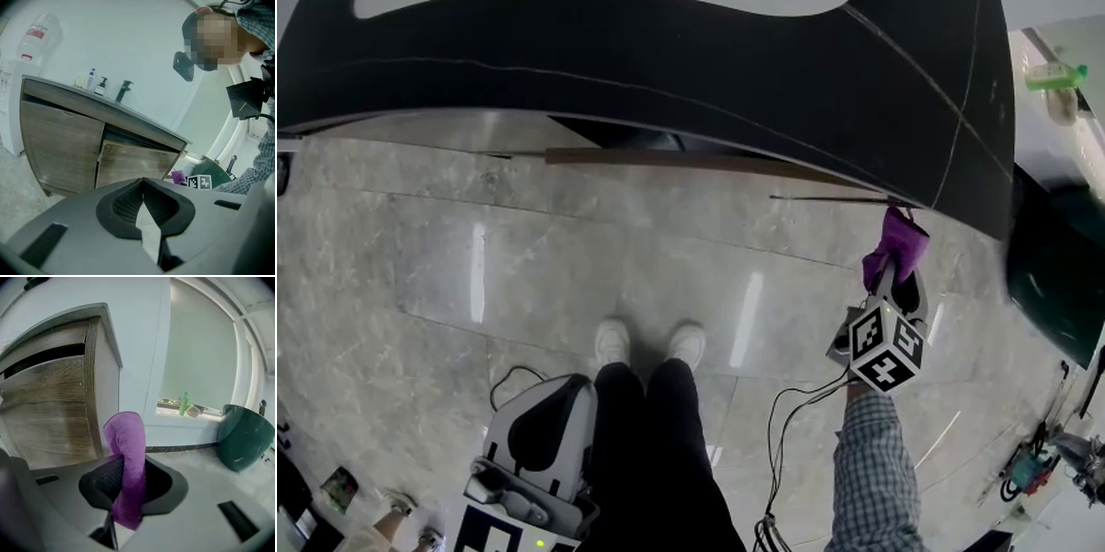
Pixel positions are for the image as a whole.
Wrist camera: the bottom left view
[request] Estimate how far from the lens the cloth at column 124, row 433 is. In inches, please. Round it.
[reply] 4 in.
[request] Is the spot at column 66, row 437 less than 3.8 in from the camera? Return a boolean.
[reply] False
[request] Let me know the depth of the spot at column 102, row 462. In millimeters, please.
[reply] 72 mm.
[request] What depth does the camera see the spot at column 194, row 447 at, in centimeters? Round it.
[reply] 89 cm.
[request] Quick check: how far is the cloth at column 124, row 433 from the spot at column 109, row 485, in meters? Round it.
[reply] 0.06 m.
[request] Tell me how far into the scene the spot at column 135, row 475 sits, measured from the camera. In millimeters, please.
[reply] 83 mm.
